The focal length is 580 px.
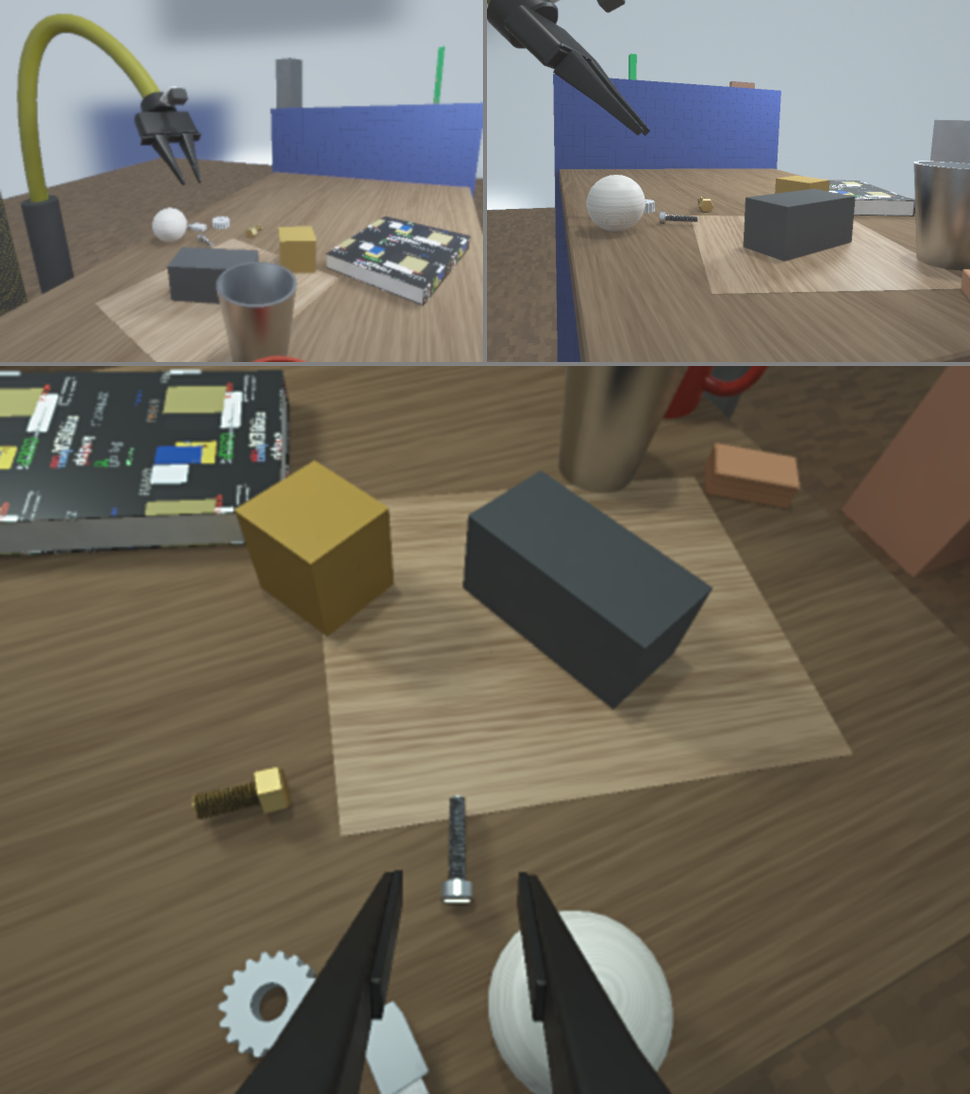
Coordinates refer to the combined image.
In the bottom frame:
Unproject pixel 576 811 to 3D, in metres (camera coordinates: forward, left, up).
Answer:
(0.284, -0.044, -0.040)

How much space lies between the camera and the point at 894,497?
5.441 feet

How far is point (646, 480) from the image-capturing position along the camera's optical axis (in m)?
0.416

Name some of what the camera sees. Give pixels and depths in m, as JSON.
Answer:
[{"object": "USB stick", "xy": [398, 1065], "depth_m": 0.215}, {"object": "block", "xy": [579, 585], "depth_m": 0.286}, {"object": "gear", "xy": [253, 996], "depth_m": 0.219}, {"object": "bolt", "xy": [457, 857], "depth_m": 0.255}, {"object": "cup", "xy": [621, 379], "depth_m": 0.331}, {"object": "ball", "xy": [619, 979], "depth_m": 0.186}]

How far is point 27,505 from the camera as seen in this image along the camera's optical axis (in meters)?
0.321

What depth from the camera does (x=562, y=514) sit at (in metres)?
0.311

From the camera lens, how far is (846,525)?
1780 millimetres

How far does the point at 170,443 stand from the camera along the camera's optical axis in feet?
1.173

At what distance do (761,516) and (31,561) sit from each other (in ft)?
1.511

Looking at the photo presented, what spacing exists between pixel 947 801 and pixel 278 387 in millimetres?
473

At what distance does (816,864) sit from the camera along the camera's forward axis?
281 millimetres

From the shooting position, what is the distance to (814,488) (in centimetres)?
186.0

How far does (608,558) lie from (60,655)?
0.289 metres

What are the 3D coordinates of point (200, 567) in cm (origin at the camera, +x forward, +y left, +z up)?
(34.0, 16.7, 9.5)
